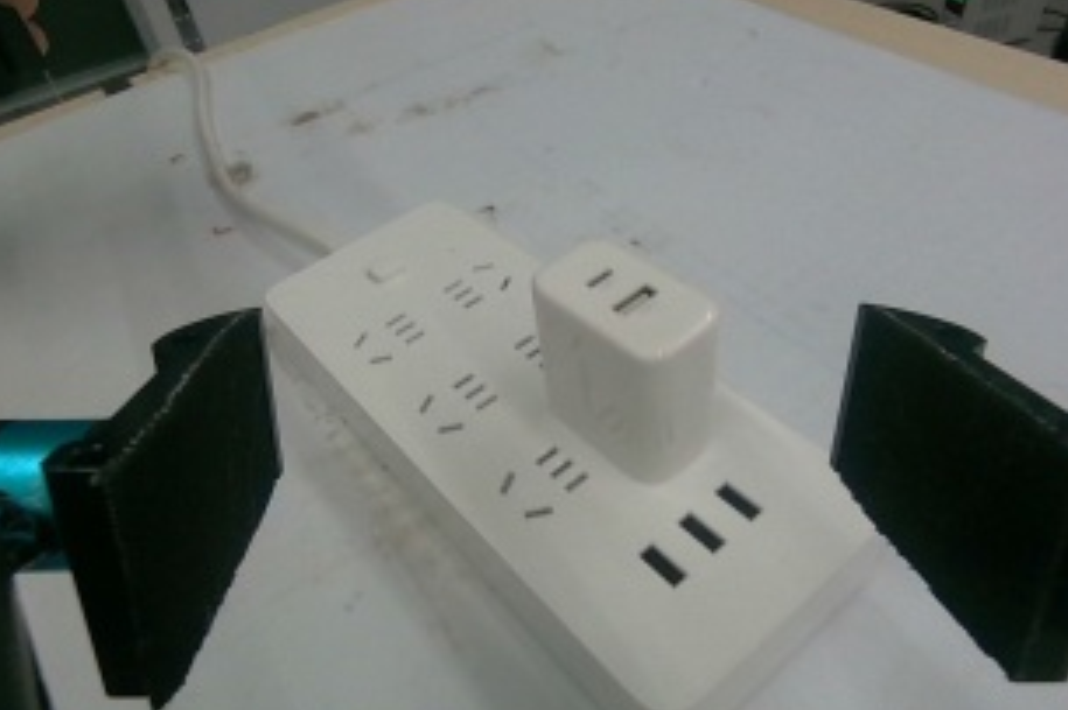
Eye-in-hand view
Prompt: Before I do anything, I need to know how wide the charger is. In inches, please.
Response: 1.8 inches.

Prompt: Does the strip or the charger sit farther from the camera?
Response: The strip.

